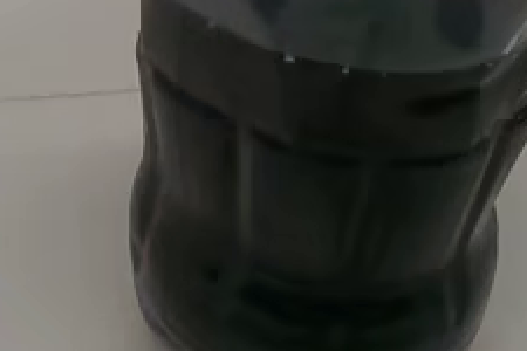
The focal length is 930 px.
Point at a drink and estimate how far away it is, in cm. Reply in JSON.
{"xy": [340, 106], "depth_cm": 11.8}
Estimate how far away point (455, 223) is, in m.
0.137
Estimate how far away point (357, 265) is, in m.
0.136
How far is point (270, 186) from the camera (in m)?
0.130
